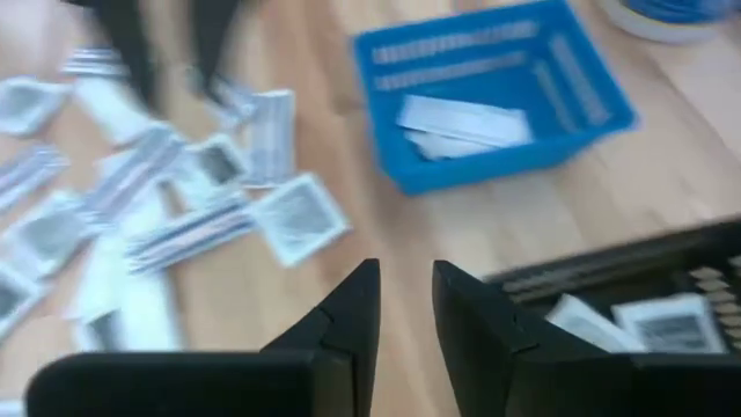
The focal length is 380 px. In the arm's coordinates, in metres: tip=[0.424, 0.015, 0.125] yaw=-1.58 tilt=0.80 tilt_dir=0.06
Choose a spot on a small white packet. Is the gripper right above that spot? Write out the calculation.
Small white packet: at (299, 218)
Where the gripper would land: (401, 333)
Offset right in the image ≈ -0.071 m
Offset up in the image ≈ 0.079 m
Image right, in the arm's axes = (cos(yaw), sin(yaw)) = (cos(-1.58), sin(-1.58)) = (-0.009, -1.000)
Image up, in the arm's axes = (-sin(yaw), cos(yaw)) = (1.000, -0.009)
Move = offset right × image right + offset up × image up = -0.071 × (-0.009, -1.000) + 0.079 × (1.000, -0.009) = (0.080, 0.070) m
New position = tip + move = (0.424, 0.015) + (0.080, 0.070) = (0.504, 0.085) m
Length of the move = √(0.080² + 0.070²) = 0.106 m
Lined up (within 0.02 m)? 0.106 ≥ 0.02, so no
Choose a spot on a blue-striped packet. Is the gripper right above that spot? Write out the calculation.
Blue-striped packet: at (214, 225)
Where the gripper would land: (401, 333)
Offset right in the image ≈ -0.133 m
Offset up in the image ≈ 0.074 m
Image right, in the arm's axes = (cos(yaw), sin(yaw)) = (cos(-1.58), sin(-1.58)) = (-0.009, -1.000)
Image up, in the arm's axes = (-sin(yaw), cos(yaw)) = (1.000, -0.009)
Move = offset right × image right + offset up × image up = -0.133 × (-0.009, -1.000) + 0.074 × (1.000, -0.009) = (0.075, 0.132) m
New position = tip + move = (0.424, 0.015) + (0.075, 0.132) = (0.499, 0.147) m
Length of the move = √(0.075² + 0.132²) = 0.152 m
Lined up (within 0.02 m)? 0.152 ≥ 0.02, so no
